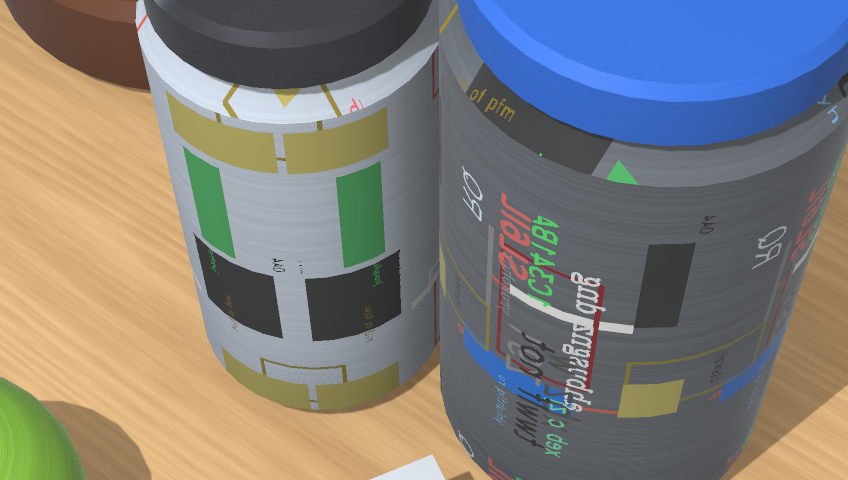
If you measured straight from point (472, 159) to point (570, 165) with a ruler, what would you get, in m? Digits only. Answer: 0.026
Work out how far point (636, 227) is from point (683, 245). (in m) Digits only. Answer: 0.010
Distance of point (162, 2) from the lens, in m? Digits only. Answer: 0.288
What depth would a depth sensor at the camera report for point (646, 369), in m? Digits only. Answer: 0.311
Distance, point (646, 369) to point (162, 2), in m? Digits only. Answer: 0.115
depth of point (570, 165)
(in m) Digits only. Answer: 0.265
